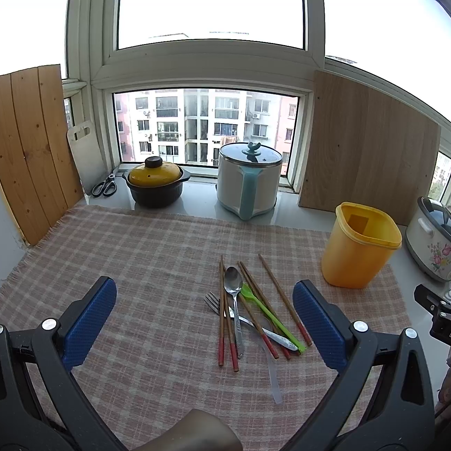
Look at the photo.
If the yellow lid at 154,172 is tapped gently on its right side as the camera sees it, so it shifts a bit, are the metal spoon at 233,279 and the yellow lid at 154,172 further apart or closer together afterwards?
(A) closer together
(B) further apart
(B)
Using a camera frame where z increases straight out from the lens, is the z value of the yellow lid at 154,172 smaller than that of the metal fork at 212,301?
(A) no
(B) yes
(A)
Counting pixel columns from the left edge, does the metal spoon at 233,279 sit in a higher-numbered column than the yellow lid at 154,172?
(A) no
(B) yes
(B)
